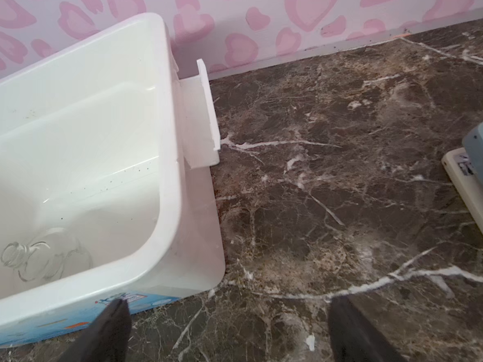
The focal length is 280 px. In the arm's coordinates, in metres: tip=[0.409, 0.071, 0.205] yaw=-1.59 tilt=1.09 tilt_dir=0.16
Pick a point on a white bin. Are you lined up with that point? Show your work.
White bin: pixel (172, 148)
Where the gripper would land, going straight down: (291, 339)
Error right in the image ≈ -0.041 m
Error up in the image ≈ 0.088 m
Image right, in the arm's axes = (cos(yaw), sin(yaw)) = (cos(-1.59), sin(-1.59)) = (-0.019, -1.000)
Image up, in the arm's axes = (-sin(yaw), cos(yaw)) = (1.000, -0.019)
Move = error right × image right + error up × image up = -0.041 × (-0.019, -1.000) + 0.088 × (1.000, -0.019) = (0.089, 0.039) m
Target = tip + move = (0.409, 0.071) + (0.089, 0.039) = (0.498, 0.110) m
Length of the move = √(0.089² + 0.039²) = 0.097 m
Lined up (within 0.02 m)? 0.097 ≥ 0.02, so no
